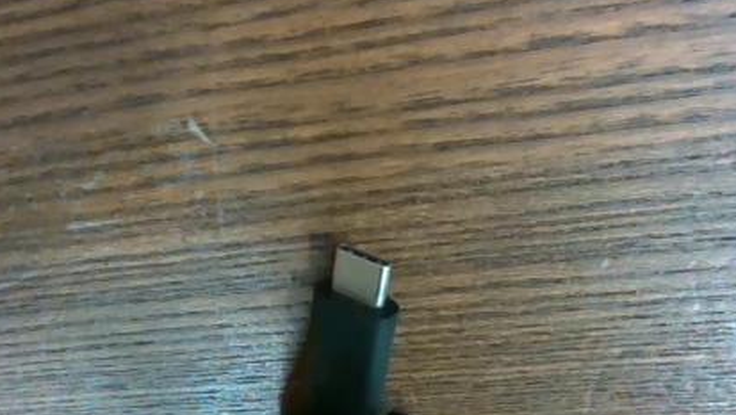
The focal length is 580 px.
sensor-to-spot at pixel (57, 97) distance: 81 mm
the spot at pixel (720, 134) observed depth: 75 mm
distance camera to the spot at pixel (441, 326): 87 mm
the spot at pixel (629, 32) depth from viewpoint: 72 mm
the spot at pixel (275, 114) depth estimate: 79 mm
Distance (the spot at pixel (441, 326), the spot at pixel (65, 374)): 65 mm
